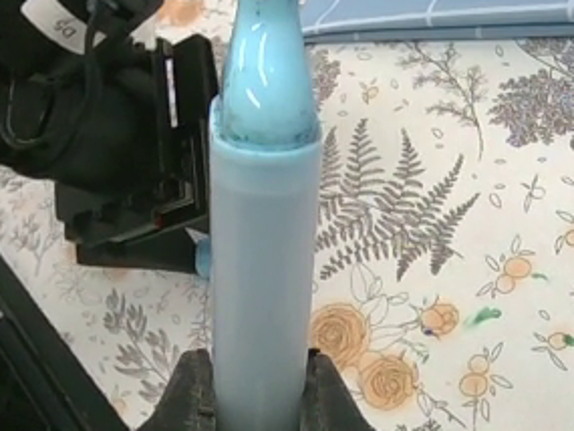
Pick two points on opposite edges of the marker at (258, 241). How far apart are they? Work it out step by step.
Physical size ≈ 1.3 cm
Edge pixels: (213, 238), (313, 245)
Size in the image = √((313 − 213)² + (245 − 238)²) = 100 px
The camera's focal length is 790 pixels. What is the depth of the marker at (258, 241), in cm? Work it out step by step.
Depth = focal length × physical size / size in the image = 790 × 1.3 / 100 = 10.3 cm
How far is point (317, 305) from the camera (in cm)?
42.3
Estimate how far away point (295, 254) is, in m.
0.105
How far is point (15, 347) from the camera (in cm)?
53.1
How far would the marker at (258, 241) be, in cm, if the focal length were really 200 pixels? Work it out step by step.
Depth = focal length × physical size / size in the image = 200 × 1.3 / 100 = 2.6 cm
